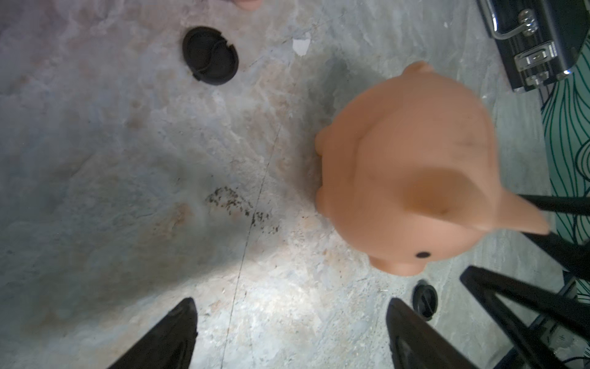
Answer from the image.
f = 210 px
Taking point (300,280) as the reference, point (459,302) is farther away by 9.4 centimeters.
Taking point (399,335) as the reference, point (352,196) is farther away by 3.5 centimeters.
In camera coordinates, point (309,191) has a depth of 17.7 centimeters.
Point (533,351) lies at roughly 11.6 centimeters from the camera.
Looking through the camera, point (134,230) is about 12.5 centimeters away.
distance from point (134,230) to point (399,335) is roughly 14.8 centimeters
